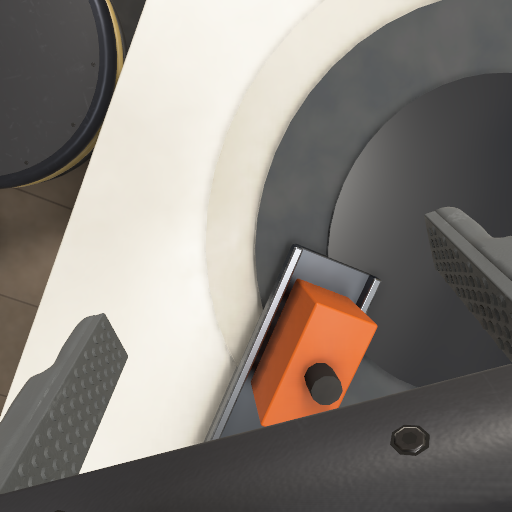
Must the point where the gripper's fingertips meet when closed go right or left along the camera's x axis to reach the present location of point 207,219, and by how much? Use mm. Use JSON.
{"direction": "left", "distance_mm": 43}

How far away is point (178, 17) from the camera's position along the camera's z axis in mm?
342

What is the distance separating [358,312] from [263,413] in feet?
0.333

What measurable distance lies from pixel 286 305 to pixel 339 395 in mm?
90

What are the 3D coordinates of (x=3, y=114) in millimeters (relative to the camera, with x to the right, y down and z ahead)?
(-525, -294, 955)

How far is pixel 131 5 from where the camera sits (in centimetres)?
116.3

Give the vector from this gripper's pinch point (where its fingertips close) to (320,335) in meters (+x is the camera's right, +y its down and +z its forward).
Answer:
(0.042, 0.044, 0.165)

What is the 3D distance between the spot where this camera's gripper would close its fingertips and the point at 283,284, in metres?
0.210

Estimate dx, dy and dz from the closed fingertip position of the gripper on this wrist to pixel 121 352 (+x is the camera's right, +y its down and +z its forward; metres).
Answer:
(-0.050, 0.022, 0.005)

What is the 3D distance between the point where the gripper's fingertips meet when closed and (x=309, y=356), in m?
0.181

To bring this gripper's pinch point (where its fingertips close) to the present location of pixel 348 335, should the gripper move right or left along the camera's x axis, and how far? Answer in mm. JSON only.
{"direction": "right", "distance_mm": 62}

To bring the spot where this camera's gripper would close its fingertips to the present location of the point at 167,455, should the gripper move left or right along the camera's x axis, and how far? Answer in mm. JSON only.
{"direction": "left", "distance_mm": 16}

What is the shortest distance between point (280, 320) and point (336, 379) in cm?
8.2

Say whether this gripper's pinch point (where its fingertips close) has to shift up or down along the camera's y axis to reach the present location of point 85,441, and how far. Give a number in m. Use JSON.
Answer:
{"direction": "down", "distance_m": 0.039}

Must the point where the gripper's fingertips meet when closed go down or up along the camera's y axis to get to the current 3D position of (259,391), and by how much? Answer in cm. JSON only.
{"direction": "down", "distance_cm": 9.5}

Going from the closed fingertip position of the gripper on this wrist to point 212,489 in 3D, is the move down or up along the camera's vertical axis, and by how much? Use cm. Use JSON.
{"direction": "down", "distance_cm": 1.9}

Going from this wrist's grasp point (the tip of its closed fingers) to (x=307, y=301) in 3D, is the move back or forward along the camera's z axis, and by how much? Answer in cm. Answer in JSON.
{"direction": "forward", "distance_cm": 17.6}

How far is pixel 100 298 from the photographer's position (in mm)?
381

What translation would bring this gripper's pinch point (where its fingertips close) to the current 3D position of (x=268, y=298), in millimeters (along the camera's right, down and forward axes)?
(7, 24, 230)

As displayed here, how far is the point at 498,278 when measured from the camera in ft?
0.334
